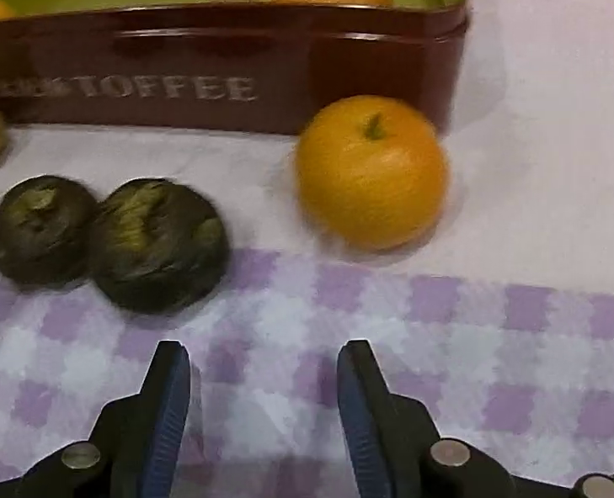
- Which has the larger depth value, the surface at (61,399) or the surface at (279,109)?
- The surface at (279,109).
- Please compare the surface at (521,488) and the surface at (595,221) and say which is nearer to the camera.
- The surface at (521,488).
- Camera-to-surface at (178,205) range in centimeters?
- 12.9 cm.
